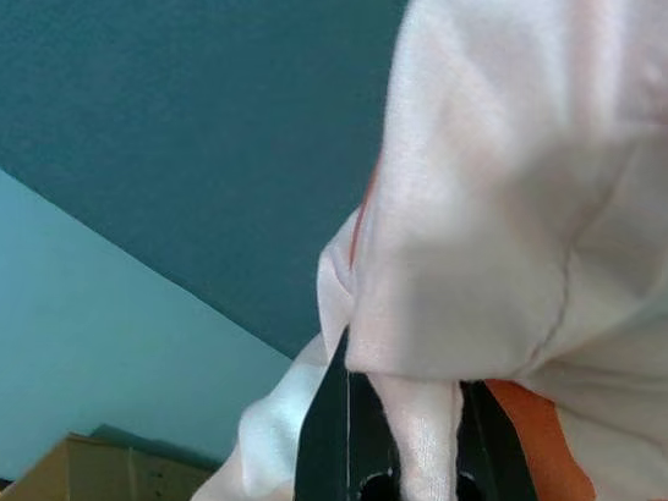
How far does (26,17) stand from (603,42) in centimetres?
42.2

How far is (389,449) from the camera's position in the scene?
0.214 ft

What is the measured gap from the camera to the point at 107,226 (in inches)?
18.39

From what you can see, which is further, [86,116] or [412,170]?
[86,116]

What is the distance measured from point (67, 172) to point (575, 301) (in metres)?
0.448

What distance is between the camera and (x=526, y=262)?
66mm

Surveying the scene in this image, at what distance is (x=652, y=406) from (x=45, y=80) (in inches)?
17.29

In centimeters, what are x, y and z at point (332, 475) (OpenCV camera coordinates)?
(0.0, 2.9, 6.2)

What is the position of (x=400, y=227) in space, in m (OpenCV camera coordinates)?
(0.008, -0.003, 0.063)

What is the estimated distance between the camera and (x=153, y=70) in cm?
40.7

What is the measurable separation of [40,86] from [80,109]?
30 mm

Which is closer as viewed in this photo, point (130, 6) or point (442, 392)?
point (442, 392)

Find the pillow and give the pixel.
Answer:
(496, 214)

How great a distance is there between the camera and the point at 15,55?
0.375 metres

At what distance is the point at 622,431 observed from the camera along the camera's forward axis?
0.323 ft

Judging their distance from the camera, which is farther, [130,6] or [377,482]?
[130,6]

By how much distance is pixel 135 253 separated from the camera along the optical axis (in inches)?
19.36

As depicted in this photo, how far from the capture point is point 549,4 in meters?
0.060
